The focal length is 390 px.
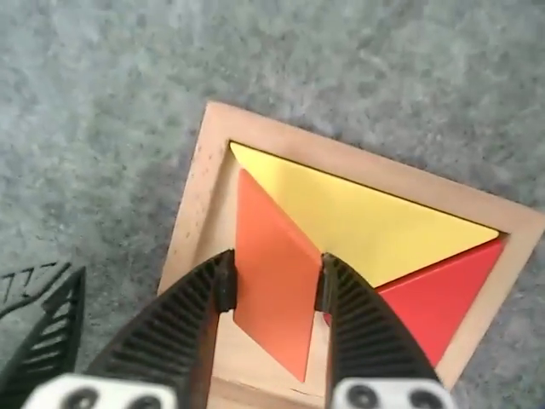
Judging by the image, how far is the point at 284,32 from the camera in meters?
0.13

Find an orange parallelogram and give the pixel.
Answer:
(266, 217)

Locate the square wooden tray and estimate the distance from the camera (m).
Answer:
[192,212], 0.144 m

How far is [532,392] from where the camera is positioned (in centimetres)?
16.1

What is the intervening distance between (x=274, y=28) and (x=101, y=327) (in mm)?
138

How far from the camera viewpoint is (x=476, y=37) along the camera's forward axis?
124mm

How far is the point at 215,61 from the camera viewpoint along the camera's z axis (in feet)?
0.45

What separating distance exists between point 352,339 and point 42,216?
12.9 cm

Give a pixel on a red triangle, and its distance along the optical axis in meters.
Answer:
[437,296], 0.147 meters

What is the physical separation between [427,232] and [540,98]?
0.186 ft

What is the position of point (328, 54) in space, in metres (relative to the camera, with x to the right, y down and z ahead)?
(0.021, -0.050, 0.133)

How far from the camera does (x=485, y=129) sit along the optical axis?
132mm

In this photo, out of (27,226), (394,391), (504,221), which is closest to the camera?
(394,391)

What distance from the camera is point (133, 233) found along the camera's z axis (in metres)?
0.15

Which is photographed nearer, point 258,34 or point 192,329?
point 192,329

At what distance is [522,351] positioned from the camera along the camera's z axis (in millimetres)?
156

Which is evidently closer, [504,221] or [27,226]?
[504,221]

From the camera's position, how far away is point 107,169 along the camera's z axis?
0.480 ft

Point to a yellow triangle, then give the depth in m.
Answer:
(358, 221), 0.141 m

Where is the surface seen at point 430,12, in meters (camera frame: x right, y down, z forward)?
(0.051, -0.059, 0.123)

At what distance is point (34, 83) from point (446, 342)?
0.602 ft
